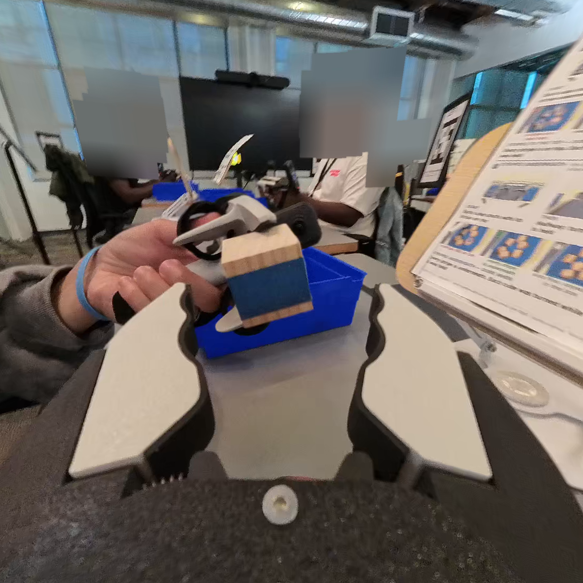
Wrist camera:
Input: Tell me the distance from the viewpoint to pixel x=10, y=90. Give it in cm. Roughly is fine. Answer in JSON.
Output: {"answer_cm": 382}
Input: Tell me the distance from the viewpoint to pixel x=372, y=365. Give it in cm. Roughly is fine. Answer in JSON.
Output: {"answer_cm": 8}
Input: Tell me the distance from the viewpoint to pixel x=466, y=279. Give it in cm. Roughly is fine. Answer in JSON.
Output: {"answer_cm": 34}
